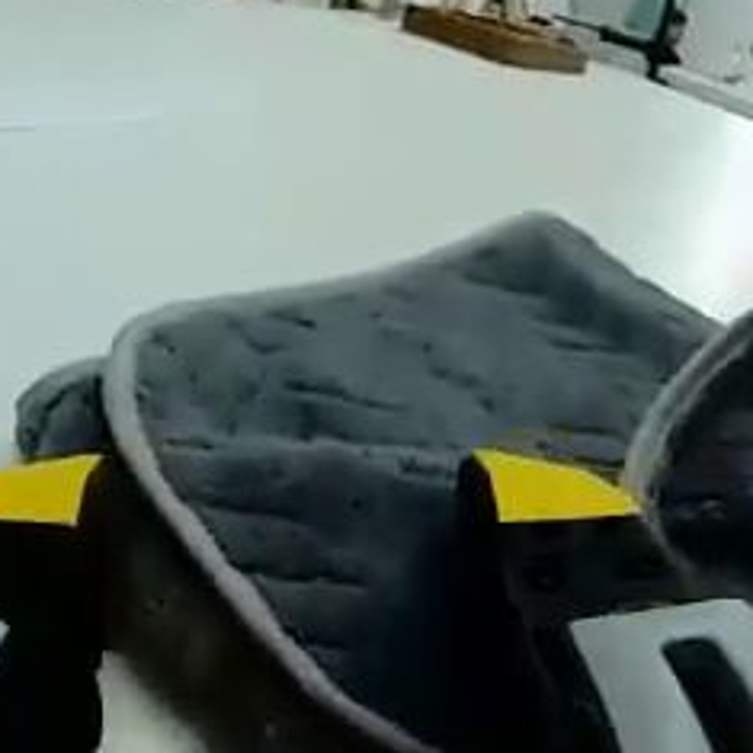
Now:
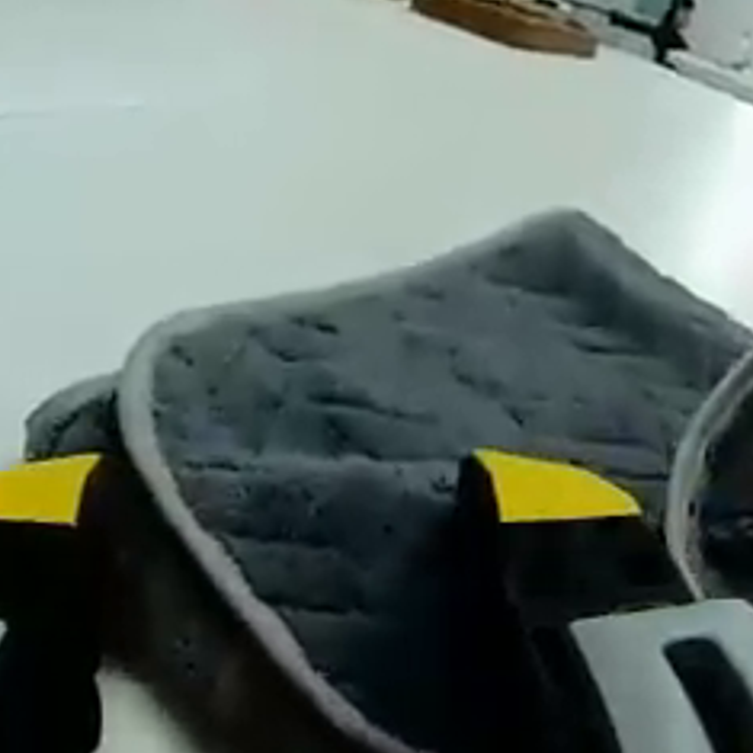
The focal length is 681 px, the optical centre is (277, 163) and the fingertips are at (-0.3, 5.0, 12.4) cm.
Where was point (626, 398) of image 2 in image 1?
[599, 392]
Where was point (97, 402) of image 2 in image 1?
[83, 382]
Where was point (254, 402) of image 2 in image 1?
[232, 389]
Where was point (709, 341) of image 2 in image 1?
[684, 338]
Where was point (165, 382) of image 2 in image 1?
[147, 368]
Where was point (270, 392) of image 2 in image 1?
[248, 380]
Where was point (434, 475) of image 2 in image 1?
[403, 457]
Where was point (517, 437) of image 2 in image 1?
[492, 427]
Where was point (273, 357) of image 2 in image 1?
[251, 348]
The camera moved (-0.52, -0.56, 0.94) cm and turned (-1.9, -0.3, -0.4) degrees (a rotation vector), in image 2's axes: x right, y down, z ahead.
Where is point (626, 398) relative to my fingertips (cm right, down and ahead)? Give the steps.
Match in image 1: (599, 392)
Lens distortion: too large to triangulate
Estimated depth ≈ 17.5 cm
Right of the camera ≈ 10.4 cm
Down from the camera ≈ 7.0 cm
Offset = (right, down, depth) - fingertips = (10.4, 7.0, 17.5) - (-0.3, 5.0, 12.4) = (10.7, 2.0, 5.1) cm
Between the fingers? no
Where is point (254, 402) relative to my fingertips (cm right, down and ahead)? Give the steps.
Match in image 1: (232, 389)
Lens distortion: small
Corrected for the turn = (232, 389) rotated by (1.9, 0.3, 0.4) degrees = (235, 364)
Parallax in y = 364 - 402 = -38 px
Pixels from centre = 364 - 163 = 201 px
Depth = (focal length · move down - pixels from centre · move ahead) / parallax = (681 · (-0.56) - 201 · 0.94) / (-38) = (-381.36 - 188.94) / (-38) = -570.3 / (-38) = 15.0 cm
Right of the camera ≈ -0.5 cm
Down from the camera ≈ 5.5 cm
Offset = (right, down, depth) - fingertips = (-0.5, 5.5, 15.0) - (-0.3, 5.0, 12.4) = (-0.2, 0.5, 2.6) cm
Between the fingers? no
